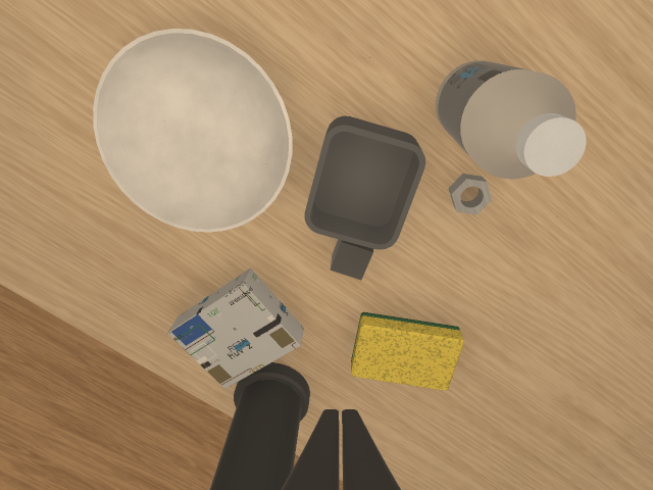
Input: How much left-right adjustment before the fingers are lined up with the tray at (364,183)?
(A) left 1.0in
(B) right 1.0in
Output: B
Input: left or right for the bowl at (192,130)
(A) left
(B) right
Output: A
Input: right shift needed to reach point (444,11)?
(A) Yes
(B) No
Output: A
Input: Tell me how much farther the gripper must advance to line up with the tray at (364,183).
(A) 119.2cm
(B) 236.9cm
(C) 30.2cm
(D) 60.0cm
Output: C
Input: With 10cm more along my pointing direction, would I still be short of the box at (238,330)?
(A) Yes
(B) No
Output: A
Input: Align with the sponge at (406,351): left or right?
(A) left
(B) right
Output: B
